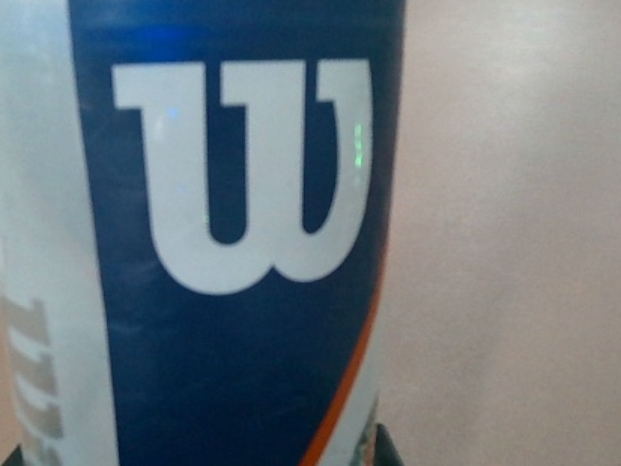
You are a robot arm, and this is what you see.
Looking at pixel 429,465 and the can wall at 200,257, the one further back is pixel 429,465.
